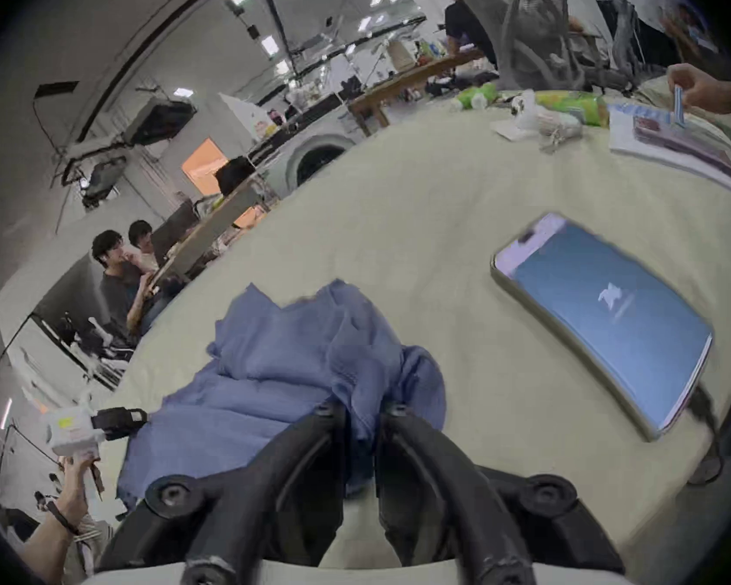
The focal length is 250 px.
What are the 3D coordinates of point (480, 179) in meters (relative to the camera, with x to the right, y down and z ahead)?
(0.129, -0.125, 0.237)

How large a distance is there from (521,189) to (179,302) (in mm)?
1204

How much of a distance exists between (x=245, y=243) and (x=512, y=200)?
0.79m

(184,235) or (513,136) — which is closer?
(513,136)

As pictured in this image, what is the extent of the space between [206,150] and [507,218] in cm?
674.9

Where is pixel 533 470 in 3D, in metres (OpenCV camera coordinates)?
(0.077, 0.081, 0.076)

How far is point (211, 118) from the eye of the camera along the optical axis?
4078mm

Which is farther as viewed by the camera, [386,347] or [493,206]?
[493,206]

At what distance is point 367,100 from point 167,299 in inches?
64.77

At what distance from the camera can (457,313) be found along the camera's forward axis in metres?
0.15

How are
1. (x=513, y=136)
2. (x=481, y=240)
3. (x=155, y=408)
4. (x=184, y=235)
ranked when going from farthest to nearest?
(x=184, y=235)
(x=155, y=408)
(x=513, y=136)
(x=481, y=240)

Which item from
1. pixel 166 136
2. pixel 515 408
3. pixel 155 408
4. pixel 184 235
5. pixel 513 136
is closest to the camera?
pixel 515 408

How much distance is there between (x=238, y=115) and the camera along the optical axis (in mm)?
4426

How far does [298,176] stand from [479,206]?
4.101ft

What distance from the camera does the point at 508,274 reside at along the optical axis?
14.1 cm

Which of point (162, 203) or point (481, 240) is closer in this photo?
point (481, 240)

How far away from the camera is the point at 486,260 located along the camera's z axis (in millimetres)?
167

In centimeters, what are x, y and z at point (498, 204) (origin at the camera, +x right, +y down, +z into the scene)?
(12.2, -8.0, 19.6)

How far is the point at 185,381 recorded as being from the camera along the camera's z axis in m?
0.31

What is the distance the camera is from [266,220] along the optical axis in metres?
0.84

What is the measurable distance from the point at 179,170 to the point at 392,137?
258.32 inches

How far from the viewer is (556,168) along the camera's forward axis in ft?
0.59

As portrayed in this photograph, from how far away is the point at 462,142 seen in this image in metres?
0.34
